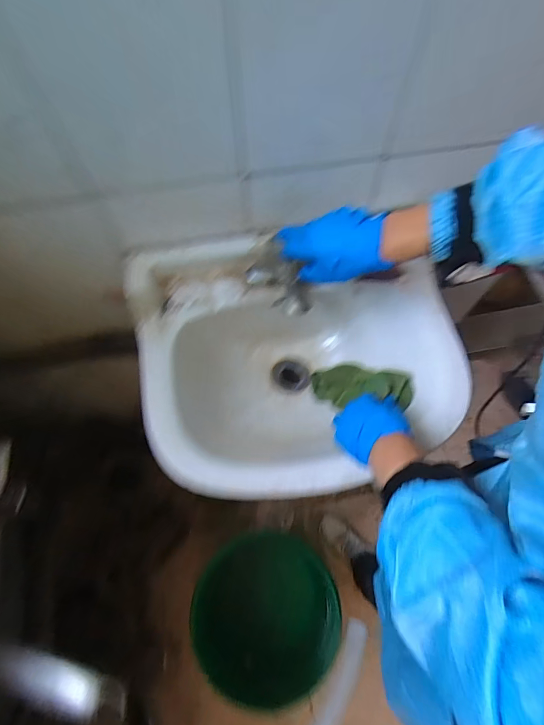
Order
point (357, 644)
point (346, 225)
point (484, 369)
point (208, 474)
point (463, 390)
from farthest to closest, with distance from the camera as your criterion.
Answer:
point (484, 369) > point (357, 644) > point (463, 390) > point (208, 474) > point (346, 225)

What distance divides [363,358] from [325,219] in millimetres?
269

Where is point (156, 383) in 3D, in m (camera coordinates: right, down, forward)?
(-0.164, 0.030, 0.520)

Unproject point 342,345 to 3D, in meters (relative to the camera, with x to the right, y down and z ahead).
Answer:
(0.126, -0.031, 0.656)

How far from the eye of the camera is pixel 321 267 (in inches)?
17.79

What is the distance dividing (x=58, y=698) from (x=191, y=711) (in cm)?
94.2

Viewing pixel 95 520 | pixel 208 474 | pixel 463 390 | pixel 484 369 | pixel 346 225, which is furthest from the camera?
pixel 484 369

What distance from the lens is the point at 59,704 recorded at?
0.333m

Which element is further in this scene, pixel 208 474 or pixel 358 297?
pixel 358 297

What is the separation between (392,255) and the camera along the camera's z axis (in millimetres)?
400

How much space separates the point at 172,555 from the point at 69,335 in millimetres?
815

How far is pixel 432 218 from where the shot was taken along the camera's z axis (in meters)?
0.353

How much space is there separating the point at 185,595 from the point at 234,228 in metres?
1.136

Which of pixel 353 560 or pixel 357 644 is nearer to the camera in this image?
pixel 357 644

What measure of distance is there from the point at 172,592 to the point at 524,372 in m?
1.460

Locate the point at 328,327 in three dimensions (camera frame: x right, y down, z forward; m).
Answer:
(0.102, -0.064, 0.668)

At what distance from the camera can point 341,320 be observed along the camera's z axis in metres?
0.652

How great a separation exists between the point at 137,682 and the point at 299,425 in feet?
3.081

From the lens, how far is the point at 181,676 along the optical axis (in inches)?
40.95

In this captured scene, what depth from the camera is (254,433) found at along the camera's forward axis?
57.2 centimetres

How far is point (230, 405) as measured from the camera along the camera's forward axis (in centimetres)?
62.7

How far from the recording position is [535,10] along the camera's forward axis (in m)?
0.441
